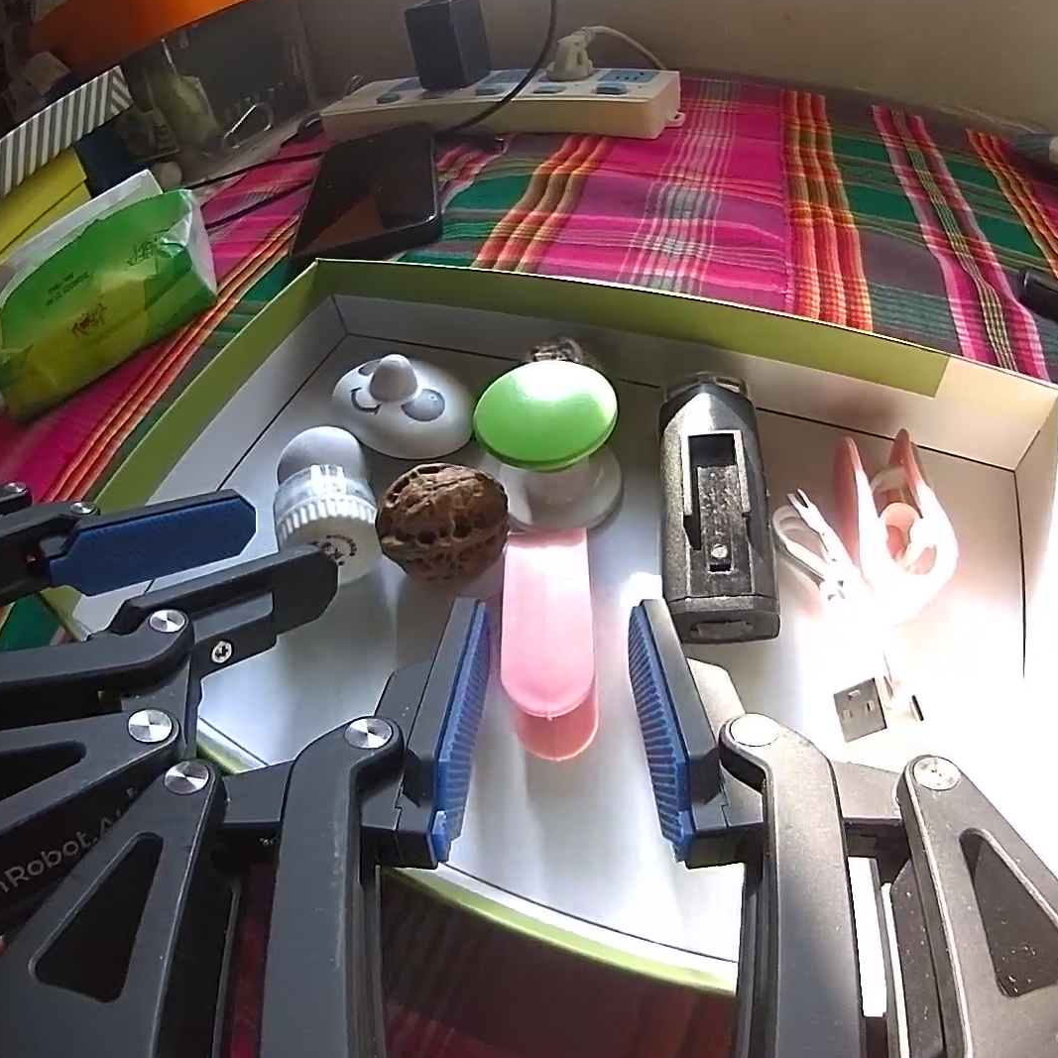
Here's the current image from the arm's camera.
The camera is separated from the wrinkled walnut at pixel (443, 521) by 13 cm.
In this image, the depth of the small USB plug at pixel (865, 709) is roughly 11 cm.
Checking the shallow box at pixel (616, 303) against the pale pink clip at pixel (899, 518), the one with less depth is the pale pink clip.
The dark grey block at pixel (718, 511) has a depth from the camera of 13 cm.
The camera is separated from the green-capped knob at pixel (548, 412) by 14 cm.
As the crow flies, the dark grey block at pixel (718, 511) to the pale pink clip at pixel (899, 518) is 5 cm.
